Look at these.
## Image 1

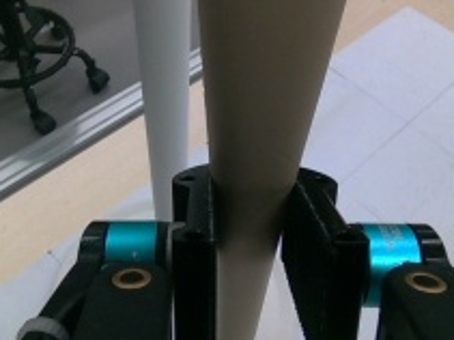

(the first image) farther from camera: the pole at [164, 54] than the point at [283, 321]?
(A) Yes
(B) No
B
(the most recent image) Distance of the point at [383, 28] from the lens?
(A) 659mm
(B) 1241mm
A
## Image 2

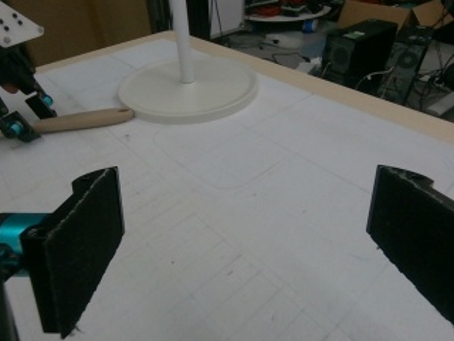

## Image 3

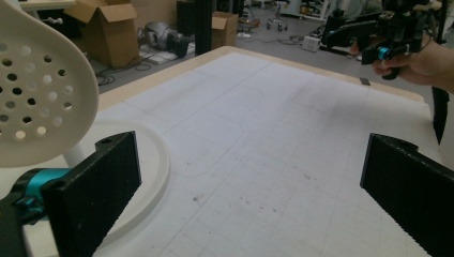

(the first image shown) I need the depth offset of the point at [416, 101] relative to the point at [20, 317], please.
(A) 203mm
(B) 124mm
A
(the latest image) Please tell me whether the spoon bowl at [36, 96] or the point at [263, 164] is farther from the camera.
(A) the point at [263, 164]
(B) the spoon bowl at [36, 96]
A
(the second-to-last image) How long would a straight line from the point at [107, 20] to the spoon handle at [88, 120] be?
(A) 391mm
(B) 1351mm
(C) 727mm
B
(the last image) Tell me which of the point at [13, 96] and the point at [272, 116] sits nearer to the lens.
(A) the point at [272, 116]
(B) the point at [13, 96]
B
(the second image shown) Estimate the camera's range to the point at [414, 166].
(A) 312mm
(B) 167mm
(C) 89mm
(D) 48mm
A
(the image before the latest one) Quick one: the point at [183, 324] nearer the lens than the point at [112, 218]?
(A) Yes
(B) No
B
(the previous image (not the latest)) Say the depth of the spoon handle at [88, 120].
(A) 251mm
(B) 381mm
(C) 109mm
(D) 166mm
B
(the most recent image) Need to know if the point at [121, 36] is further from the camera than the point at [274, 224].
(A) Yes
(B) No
A
